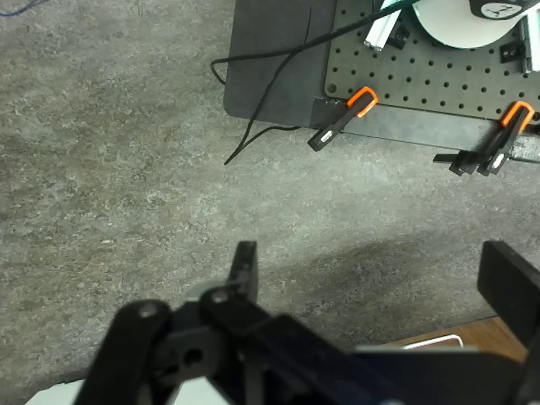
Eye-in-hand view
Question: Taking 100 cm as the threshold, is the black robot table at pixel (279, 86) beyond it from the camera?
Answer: No.

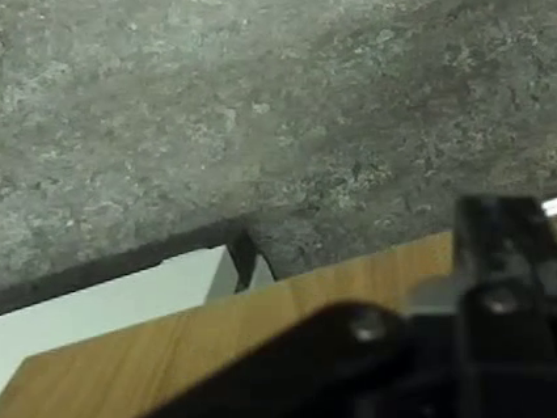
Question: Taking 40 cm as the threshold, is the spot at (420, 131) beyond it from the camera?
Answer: Yes.

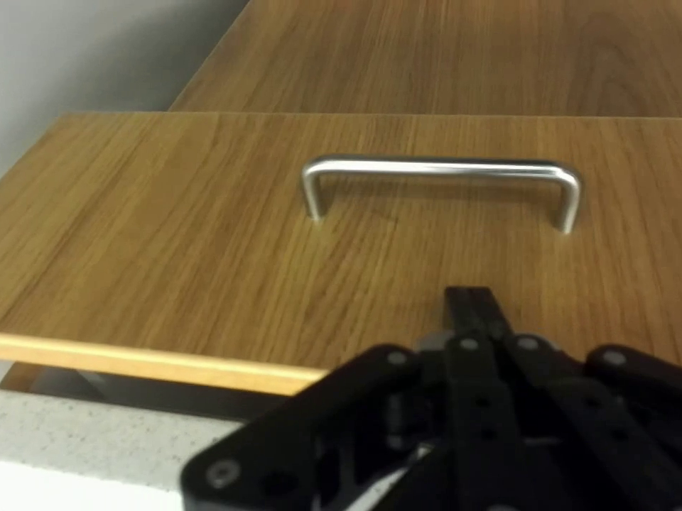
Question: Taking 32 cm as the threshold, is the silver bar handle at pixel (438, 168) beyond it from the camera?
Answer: No.

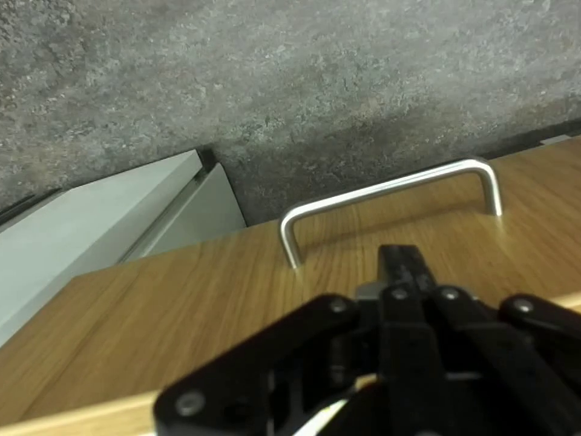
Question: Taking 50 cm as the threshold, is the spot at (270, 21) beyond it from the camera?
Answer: Yes.

